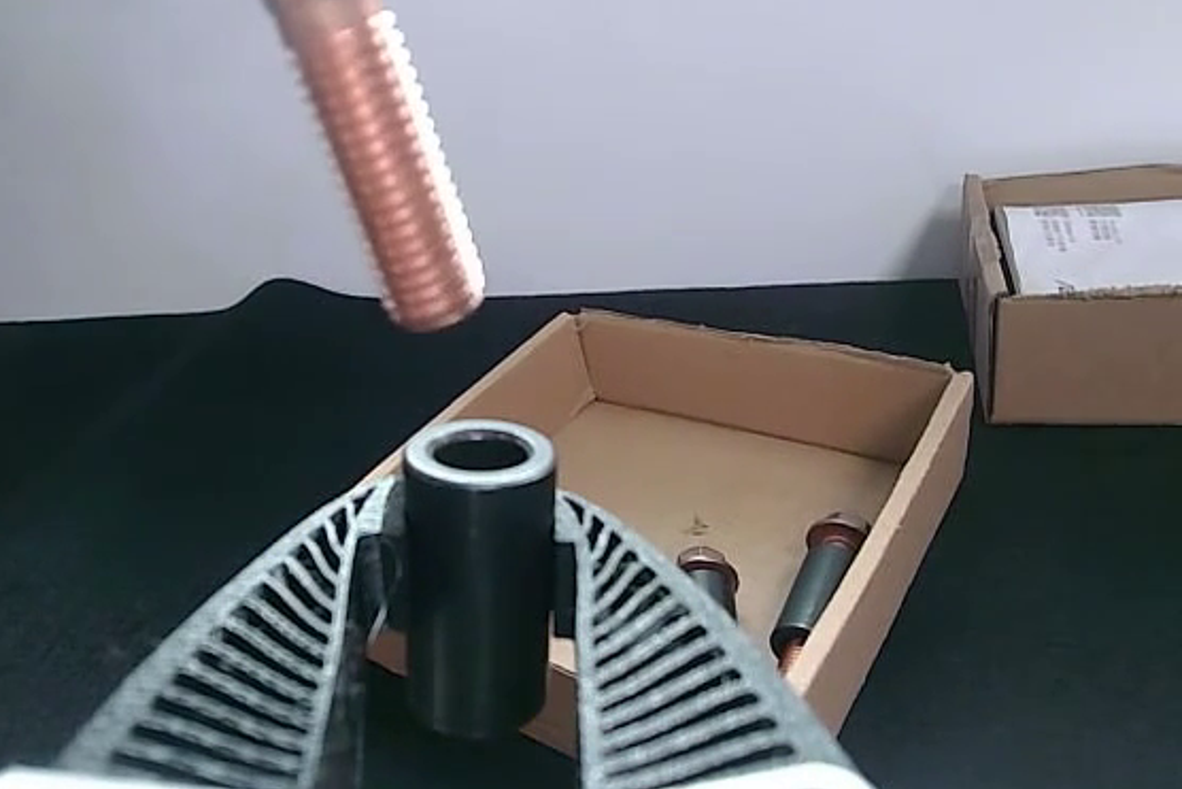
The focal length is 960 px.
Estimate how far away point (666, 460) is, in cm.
36.0
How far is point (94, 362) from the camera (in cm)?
55.6
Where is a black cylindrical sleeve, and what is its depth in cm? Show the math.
Location: (479, 607)
Endpoints: (479, 422), (479, 739)
Apparent span = 739 - 422 = 317 px
Real span ~ 4.2 cm
Depth = focal length * real span / apparent span = 960 * 4.2 / 317 = 12.7 cm
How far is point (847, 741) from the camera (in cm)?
24.9
